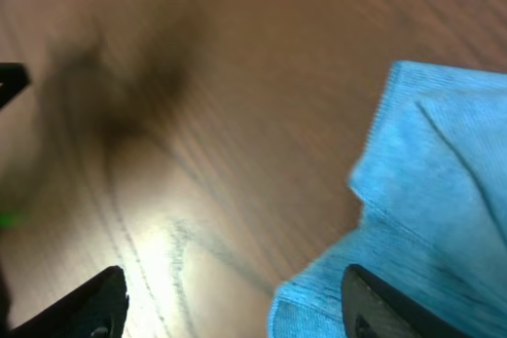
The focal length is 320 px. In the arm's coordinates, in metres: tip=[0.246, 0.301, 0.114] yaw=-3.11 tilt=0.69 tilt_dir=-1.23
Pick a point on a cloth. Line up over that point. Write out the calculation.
Cloth: pixel (448, 178)
Going straight down, the gripper lands at: (276, 265)
Gap right in the image ≈ 0.105 m
Gap up in the image ≈ 0.052 m
Image right, in the arm's axes = (cos(yaw), sin(yaw)) = (cos(-3.11), sin(-3.11)) = (-1.000, -0.032)
Image up, in the arm's axes = (-sin(yaw), cos(yaw)) = (0.032, -1.000)
Move = gap right * image right + gap up * image up = 0.105 * (-1.000, -0.032) + 0.052 * (0.032, -1.000) = (-0.103, -0.055) m
Target = tip + move = (0.246, 0.301) + (-0.103, -0.055) = (0.143, 0.246) m
Length of the move = sqrt((-0.103)^2 + (-0.055)^2) = 0.117 m
Lined up before the move (within 0.02 m)? 0.117 >= 0.02, so no
